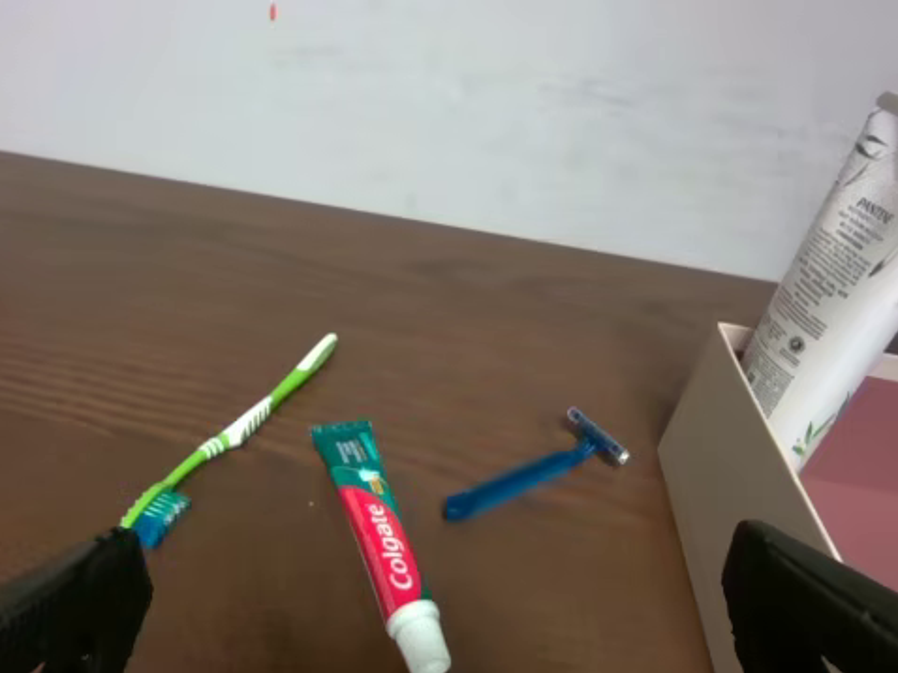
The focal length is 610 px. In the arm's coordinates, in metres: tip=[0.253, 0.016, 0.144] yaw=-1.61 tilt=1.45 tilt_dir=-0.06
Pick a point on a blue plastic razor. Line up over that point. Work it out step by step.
Blue plastic razor: at (519, 480)
Where the gripper would land: below the picture
Error right in the picture ≈ 0.076 m
Error up in the picture ≈ 0.170 m
Picture right, in the arm's axes = (cos(yaw), sin(yaw)) = (cos(-1.61), sin(-1.61)) = (-0.039, -0.999)
Picture up, in the arm's axes = (-sin(yaw), cos(yaw)) = (0.999, -0.039)
Move = error right × picture right + error up × picture up = 0.076 × (-0.039, -0.999) + 0.170 × (0.999, -0.039) = (0.167, -0.083) m
New position = tip + move = (0.253, 0.016) + (0.167, -0.083) = (0.420, -0.067) m
Length of the move = √(0.167² + (-0.083)²) = 0.186 m
Lined up before moving (within 0.02 m)? 0.186 ≥ 0.02, so no
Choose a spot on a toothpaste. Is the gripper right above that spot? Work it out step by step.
Toothpaste: at (344, 440)
Where the gripper would land: below the picture
Error right in the picture ≈ -0.018 m
Error up in the picture ≈ 0.180 m
Picture right, in the arm's axes = (cos(yaw), sin(yaw)) = (cos(-1.61), sin(-1.61)) = (-0.039, -0.999)
Picture up, in the arm's axes = (-sin(yaw), cos(yaw)) = (0.999, -0.039)
Move = error right × picture right + error up × picture up = -0.018 × (-0.039, -0.999) + 0.180 × (0.999, -0.039) = (0.181, 0.011) m
New position = tip + move = (0.253, 0.016) + (0.181, 0.011) = (0.434, 0.027) m
Length of the move = √(0.181² + 0.011²) = 0.181 m
Lined up (within 0.02 m)? 0.181 ≥ 0.02, so no
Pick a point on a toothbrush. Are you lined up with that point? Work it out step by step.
Toothbrush: at (160, 506)
Where the gripper would land: below the picture
Error right in the picture ≈ -0.096 m
Error up in the picture ≈ 0.128 m
Picture right, in the arm's axes = (cos(yaw), sin(yaw)) = (cos(-1.61), sin(-1.61)) = (-0.039, -0.999)
Picture up, in the arm's axes = (-sin(yaw), cos(yaw)) = (0.999, -0.039)
Move = error right × picture right + error up × picture up = -0.096 × (-0.039, -0.999) + 0.128 × (0.999, -0.039) = (0.132, 0.091) m
New position = tip + move = (0.253, 0.016) + (0.132, 0.091) = (0.385, 0.107) m
Length of the move = √(0.132² + 0.091²) = 0.160 m
Lined up (within 0.02 m)? 0.160 ≥ 0.02, so no
